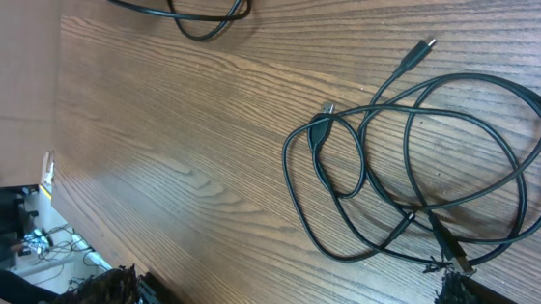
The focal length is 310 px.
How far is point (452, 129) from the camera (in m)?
0.251
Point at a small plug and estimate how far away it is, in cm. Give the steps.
Location: (452, 250)
Opposite edges: (429, 218), (469, 273)
Size in the image = √((469 − 429)² + (273 − 218)²) = 68 px
Real size ≈ 4.8 cm
Distance from the camera = focal length × real size / size in the image = 310 × 4.8 / 68 = 21.9 cm
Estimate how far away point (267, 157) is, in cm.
35.9
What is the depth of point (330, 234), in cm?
32.1
